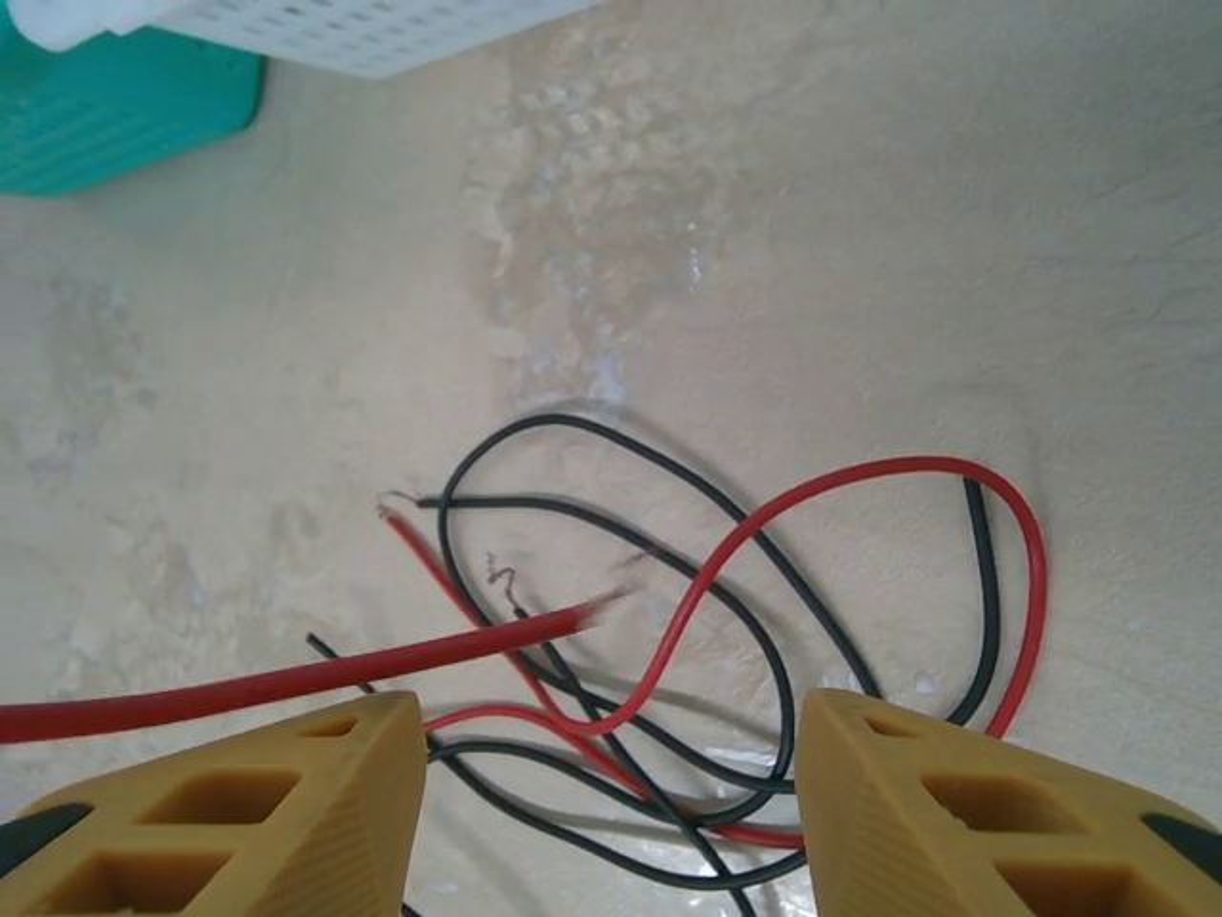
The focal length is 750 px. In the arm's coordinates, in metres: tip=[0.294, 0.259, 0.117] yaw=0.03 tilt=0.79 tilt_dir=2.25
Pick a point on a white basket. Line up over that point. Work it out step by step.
White basket: at (350, 37)
Going straight down, the gripper lands at: (839, 643)
Gap right in the image: about -0.130 m
Gap up in the image: about 0.180 m
Image right, in the arm's axes = (cos(yaw), sin(yaw)) = (cos(0.03), sin(0.03)) = (1.000, 0.030)
Image up, in the arm's axes = (-sin(yaw), cos(yaw)) = (-0.030, 1.000)
Move = gap right * image right + gap up * image up = -0.130 * (1.000, 0.030) + 0.180 * (-0.030, 1.000) = (-0.135, 0.176) m
Goal = tip + move = (0.294, 0.259) + (-0.135, 0.176) = (0.159, 0.435) m
Distance to move = sqrt((-0.135)^2 + 0.176^2) = 0.222 m
Lined up already (within 0.02 m)? 0.222 >= 0.02, so no
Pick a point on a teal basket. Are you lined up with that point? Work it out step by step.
Teal basket: at (90, 113)
Going straight down, the gripper lands at: (839, 643)
Gap right in the image: about -0.260 m
Gap up in the image: about 0.190 m
Image right, in the arm's axes = (cos(yaw), sin(yaw)) = (cos(0.03), sin(0.03)) = (1.000, 0.030)
Image up, in the arm's axes = (-sin(yaw), cos(yaw)) = (-0.030, 1.000)
Move = gap right * image right + gap up * image up = -0.260 * (1.000, 0.030) + 0.190 * (-0.030, 1.000) = (-0.266, 0.182) m
Goal = tip + move = (0.294, 0.259) + (-0.266, 0.182) = (0.028, 0.441) m
Distance to move = sqrt((-0.266)^2 + 0.182^2) = 0.322 m
Lined up (within 0.02 m)? 0.322 >= 0.02, so no
